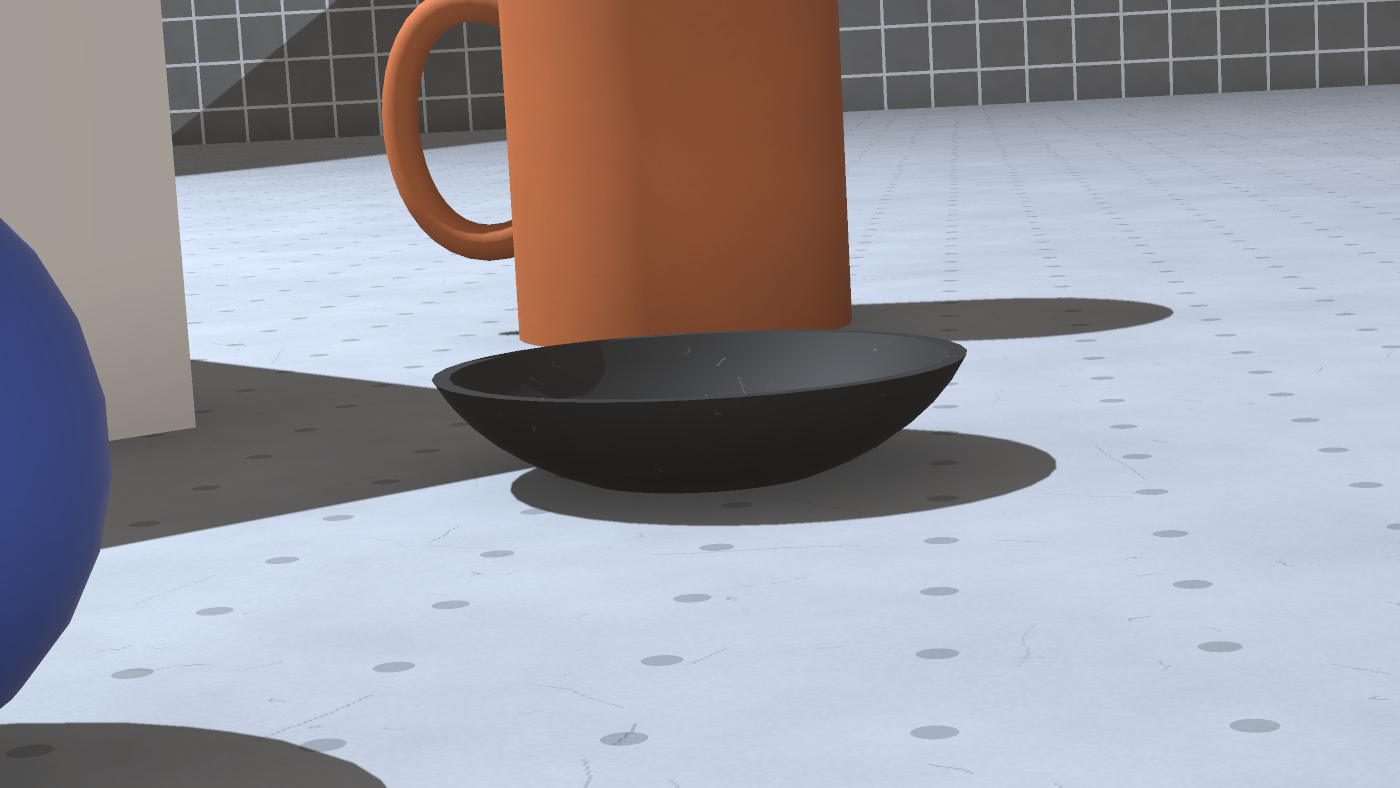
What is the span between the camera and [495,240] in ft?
2.120

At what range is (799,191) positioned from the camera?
60.7cm

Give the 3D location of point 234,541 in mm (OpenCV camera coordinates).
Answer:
(-74, 23, 376)

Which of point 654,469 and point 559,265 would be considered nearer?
point 654,469

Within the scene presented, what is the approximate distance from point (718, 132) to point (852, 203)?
1.829ft

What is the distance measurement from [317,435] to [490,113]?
2.600m

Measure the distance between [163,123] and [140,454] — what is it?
0.072 metres

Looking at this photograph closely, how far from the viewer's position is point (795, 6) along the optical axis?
602 mm

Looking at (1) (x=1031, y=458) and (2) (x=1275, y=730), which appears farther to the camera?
(1) (x=1031, y=458)

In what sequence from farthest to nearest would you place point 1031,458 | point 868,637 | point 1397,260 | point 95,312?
point 1397,260 → point 95,312 → point 1031,458 → point 868,637

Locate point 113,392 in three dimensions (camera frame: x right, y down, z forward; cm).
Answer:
(-12.1, 0.0, 49.2)

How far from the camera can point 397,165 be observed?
649 mm

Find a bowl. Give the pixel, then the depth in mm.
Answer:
(701, 426), 373 mm

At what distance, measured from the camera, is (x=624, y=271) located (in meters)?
0.599

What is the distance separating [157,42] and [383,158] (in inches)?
66.38

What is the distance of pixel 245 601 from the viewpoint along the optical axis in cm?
33.2

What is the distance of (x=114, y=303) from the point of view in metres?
0.491

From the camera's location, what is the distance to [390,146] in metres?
0.649
